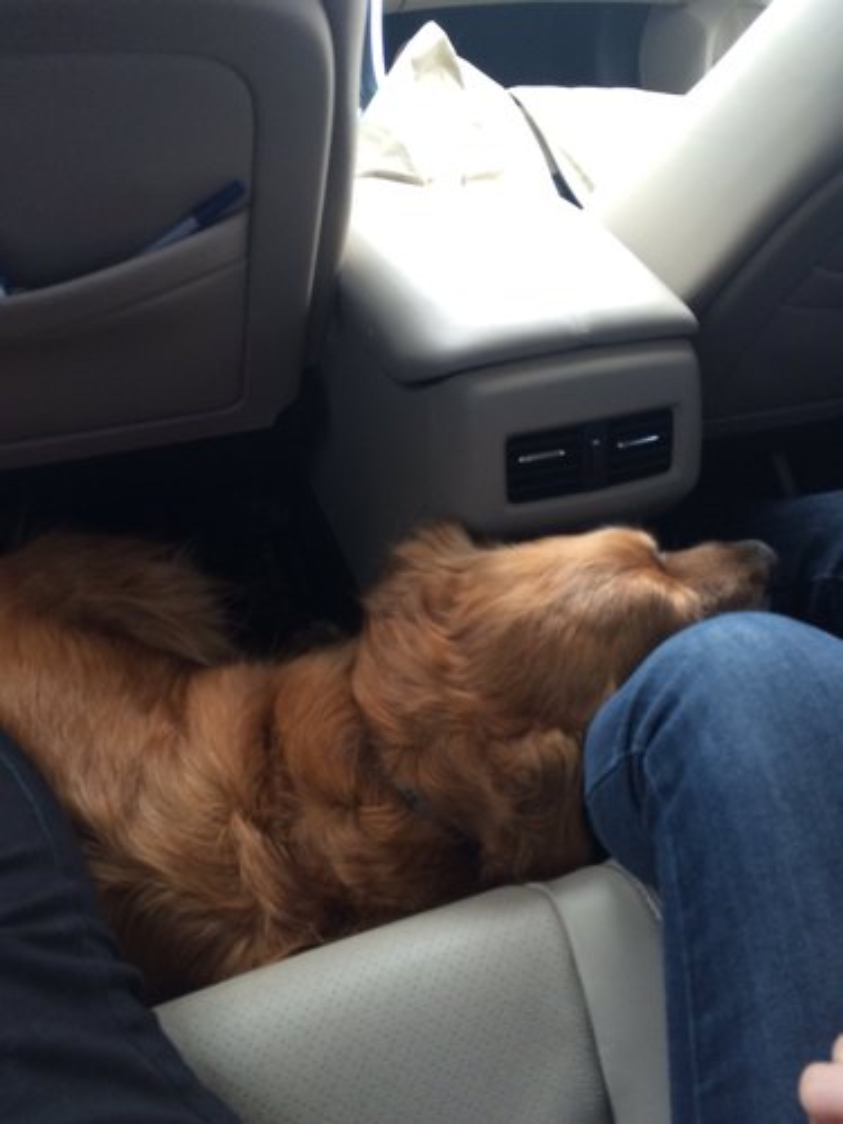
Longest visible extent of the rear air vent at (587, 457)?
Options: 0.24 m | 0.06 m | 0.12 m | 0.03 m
0.12 m
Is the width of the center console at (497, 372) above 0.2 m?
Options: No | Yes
Yes
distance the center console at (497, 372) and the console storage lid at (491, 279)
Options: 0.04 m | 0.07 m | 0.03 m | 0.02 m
0.07 m
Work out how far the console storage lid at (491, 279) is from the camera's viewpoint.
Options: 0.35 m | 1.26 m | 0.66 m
1.26 m
